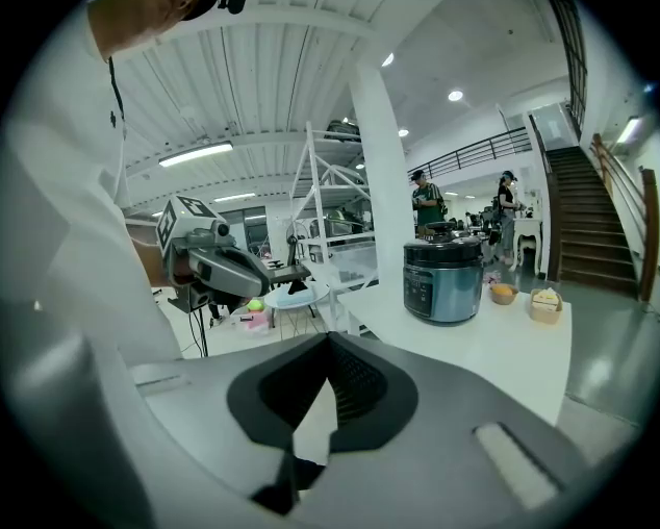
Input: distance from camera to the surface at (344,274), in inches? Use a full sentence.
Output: The surface at (344,274) sits 57.6 inches from the camera.
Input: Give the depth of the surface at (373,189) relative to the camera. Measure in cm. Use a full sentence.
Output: The surface at (373,189) has a depth from the camera of 119.5 centimetres.
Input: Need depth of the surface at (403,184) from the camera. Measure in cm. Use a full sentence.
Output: In this image, the depth of the surface at (403,184) is roughly 110.4 centimetres.
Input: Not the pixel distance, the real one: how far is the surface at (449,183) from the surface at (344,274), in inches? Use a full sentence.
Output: The distance of the surface at (449,183) from the surface at (344,274) is about 269.3 inches.
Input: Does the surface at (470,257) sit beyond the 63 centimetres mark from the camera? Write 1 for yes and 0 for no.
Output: 0
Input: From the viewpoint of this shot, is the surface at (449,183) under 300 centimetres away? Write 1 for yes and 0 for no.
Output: 0
